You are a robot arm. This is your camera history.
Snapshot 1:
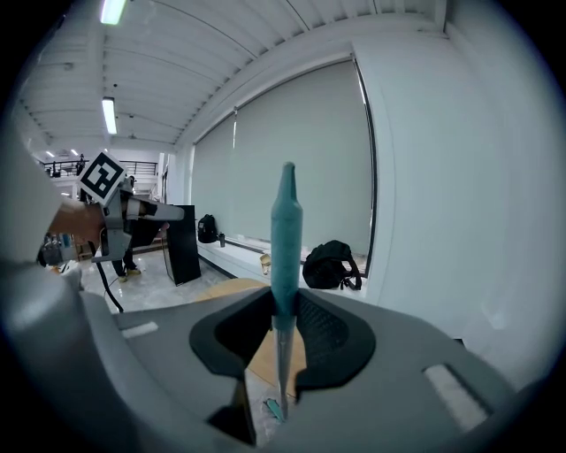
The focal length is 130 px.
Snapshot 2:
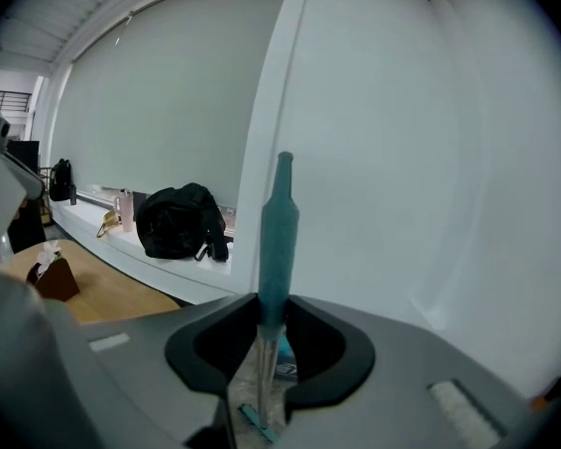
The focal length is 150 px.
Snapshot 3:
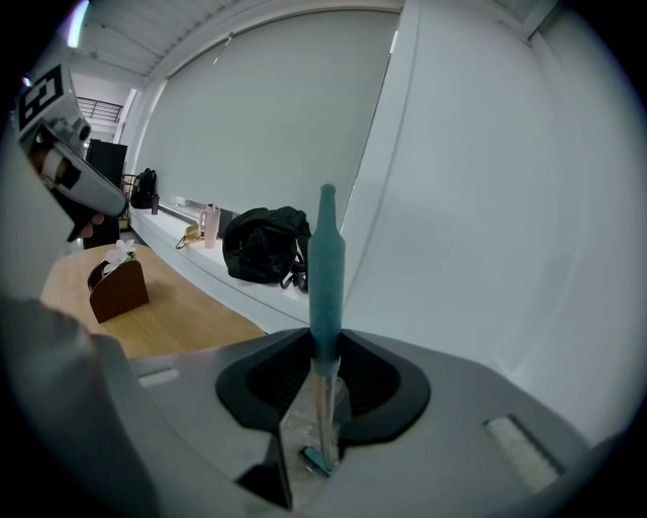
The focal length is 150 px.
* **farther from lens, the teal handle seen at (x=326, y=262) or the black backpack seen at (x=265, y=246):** The black backpack
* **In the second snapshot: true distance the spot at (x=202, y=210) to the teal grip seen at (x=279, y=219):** 587 mm
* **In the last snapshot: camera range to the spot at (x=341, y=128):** 628 mm
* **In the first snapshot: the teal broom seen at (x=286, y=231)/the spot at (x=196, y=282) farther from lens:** The spot at (x=196, y=282)
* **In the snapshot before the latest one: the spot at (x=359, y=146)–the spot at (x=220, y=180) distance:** 653 mm
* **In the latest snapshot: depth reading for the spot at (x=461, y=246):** 427 mm
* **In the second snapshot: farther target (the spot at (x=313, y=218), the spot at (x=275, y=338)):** The spot at (x=313, y=218)
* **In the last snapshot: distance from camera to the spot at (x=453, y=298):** 466 mm
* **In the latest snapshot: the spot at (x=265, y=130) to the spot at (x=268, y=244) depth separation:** 124 mm
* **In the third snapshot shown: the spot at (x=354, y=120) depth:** 604 mm
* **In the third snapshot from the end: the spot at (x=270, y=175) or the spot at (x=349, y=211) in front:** The spot at (x=349, y=211)
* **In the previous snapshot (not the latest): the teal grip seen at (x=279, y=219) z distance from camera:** 93 mm
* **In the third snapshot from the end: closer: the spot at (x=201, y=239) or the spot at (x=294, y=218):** The spot at (x=294, y=218)
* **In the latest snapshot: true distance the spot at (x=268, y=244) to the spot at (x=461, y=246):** 711 mm
